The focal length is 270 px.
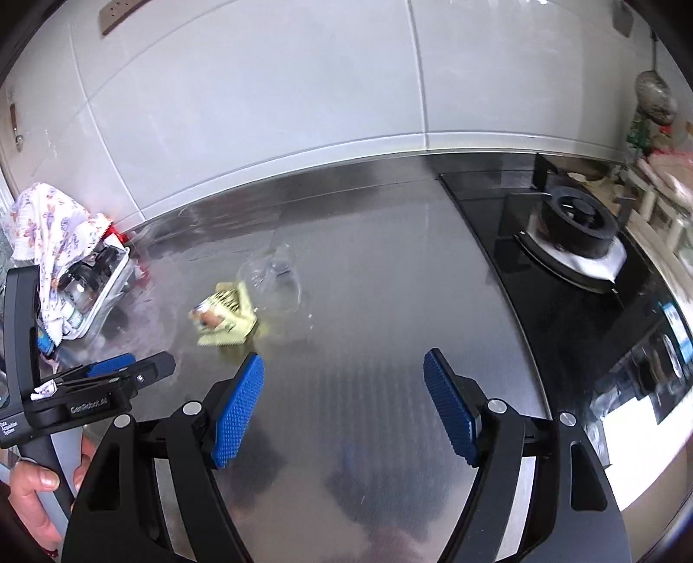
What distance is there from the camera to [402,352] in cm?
22.2

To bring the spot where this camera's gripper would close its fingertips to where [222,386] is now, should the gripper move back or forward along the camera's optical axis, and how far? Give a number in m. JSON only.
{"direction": "back", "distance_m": 0.039}

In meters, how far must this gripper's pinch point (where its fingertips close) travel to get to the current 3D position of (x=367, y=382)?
0.093

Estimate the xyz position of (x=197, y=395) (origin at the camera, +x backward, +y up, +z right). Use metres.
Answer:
(-0.224, -0.112, -0.151)

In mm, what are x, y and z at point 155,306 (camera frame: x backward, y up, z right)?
(-333, -33, -293)

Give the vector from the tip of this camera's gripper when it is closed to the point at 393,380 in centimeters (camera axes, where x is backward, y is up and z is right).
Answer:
(-7.7, -4.2, 3.8)

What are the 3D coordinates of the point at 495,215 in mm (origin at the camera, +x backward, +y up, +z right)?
(-318, 97, 207)

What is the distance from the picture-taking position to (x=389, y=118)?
35.2 centimetres

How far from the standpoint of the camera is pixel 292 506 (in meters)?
0.146

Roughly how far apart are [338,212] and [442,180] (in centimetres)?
18.5

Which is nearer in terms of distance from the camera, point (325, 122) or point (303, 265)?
point (303, 265)

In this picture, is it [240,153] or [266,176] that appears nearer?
[240,153]

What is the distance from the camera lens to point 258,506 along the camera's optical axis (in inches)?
5.76

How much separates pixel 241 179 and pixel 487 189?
0.423m

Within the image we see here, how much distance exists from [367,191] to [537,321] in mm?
322

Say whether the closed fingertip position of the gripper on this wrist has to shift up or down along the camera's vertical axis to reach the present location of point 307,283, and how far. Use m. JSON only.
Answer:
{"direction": "up", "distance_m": 0.039}

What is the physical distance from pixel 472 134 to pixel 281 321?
0.415 meters

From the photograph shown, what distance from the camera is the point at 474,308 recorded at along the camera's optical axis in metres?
0.235

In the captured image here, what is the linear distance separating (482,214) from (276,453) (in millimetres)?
368

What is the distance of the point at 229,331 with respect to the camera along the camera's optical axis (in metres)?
0.230

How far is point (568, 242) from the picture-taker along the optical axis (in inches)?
9.00

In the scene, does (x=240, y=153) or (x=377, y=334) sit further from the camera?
(x=240, y=153)

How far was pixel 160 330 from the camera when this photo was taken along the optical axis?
0.297m

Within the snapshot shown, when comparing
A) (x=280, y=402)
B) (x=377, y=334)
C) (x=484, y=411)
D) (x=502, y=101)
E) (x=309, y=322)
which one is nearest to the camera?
(x=484, y=411)

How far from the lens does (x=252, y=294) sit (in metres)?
0.308

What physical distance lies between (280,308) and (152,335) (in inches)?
8.00

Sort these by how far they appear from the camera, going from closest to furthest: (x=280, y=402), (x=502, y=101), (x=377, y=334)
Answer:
(x=280, y=402), (x=377, y=334), (x=502, y=101)
